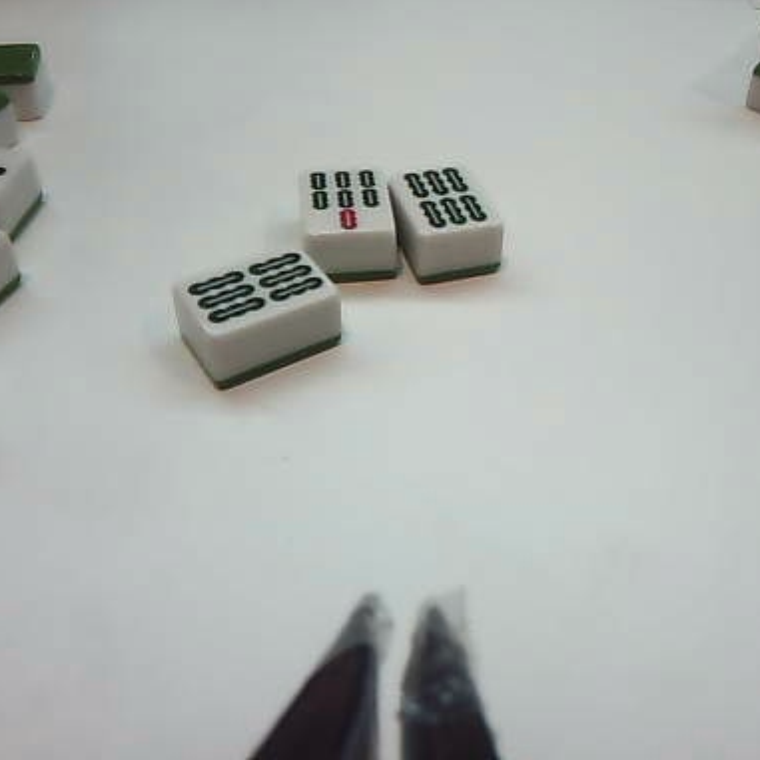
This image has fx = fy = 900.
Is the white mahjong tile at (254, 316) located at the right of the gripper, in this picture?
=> No
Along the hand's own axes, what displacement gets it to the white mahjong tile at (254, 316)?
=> Left: 6.4 cm / down: 6.4 cm / forward: 17.3 cm
